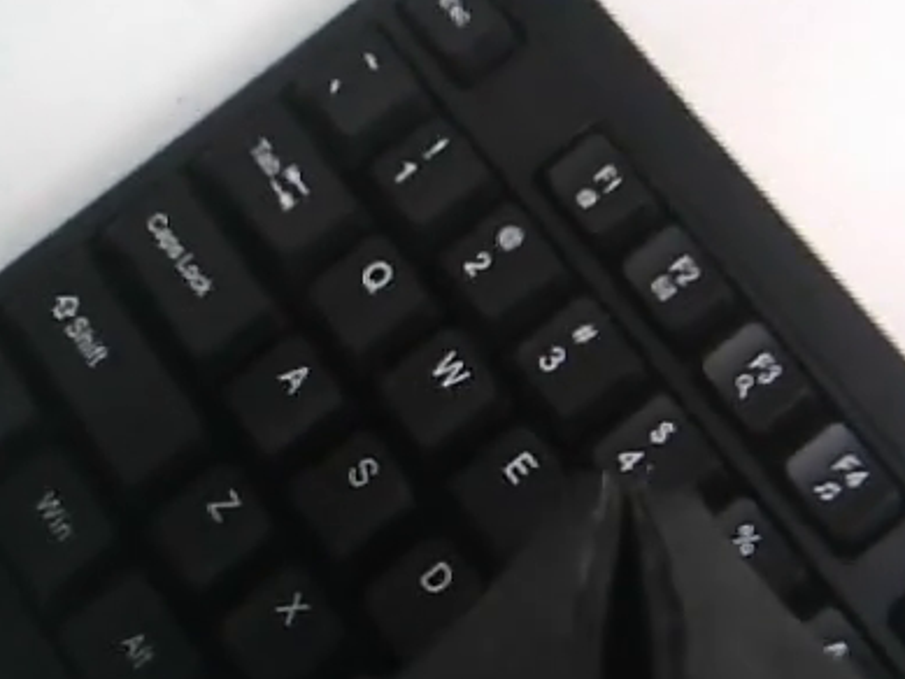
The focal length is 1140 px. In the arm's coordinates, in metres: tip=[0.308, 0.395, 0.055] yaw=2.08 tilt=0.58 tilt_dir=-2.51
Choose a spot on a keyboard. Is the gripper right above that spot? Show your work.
Keyboard: pixel (208, 466)
Going straight down, the gripper lands at: (637, 596)
Gap right in the picture ≈ -0.064 m
Gap up in the picture ≈ 0.019 m
Picture right, in the arm's axes = (cos(yaw), sin(yaw)) = (cos(2.08), sin(2.08)) = (-0.487, 0.873)
Picture up, in the arm's axes = (-sin(yaw), cos(yaw)) = (-0.873, -0.487)
Move = gap right * picture right + gap up * picture up = -0.064 * (-0.487, 0.873) + 0.019 * (-0.873, -0.487) = (0.015, -0.065) m
New position = tip + move = (0.308, 0.395) + (0.015, -0.065) = (0.323, 0.330) m
Length of the move = sqrt(0.015^2 + (-0.065)^2) = 0.067 m
Lined up (within 0.02 m)? 0.067 >= 0.02, so no
